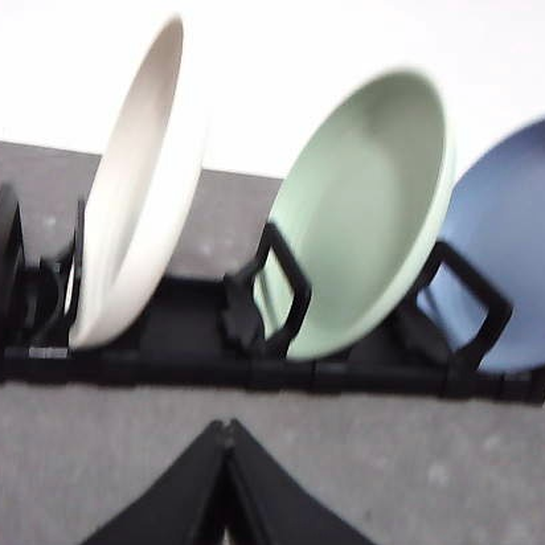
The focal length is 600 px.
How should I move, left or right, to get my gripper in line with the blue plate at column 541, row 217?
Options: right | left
right
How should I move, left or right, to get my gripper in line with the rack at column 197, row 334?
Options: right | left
left
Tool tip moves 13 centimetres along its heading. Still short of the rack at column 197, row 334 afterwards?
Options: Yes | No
Yes
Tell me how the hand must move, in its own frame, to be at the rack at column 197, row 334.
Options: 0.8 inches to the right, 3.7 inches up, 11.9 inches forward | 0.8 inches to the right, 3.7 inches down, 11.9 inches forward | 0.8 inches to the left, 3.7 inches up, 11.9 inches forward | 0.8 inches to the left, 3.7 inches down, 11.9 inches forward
0.8 inches to the left, 3.7 inches down, 11.9 inches forward
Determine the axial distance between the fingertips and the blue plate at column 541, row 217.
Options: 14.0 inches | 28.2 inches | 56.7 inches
14.0 inches
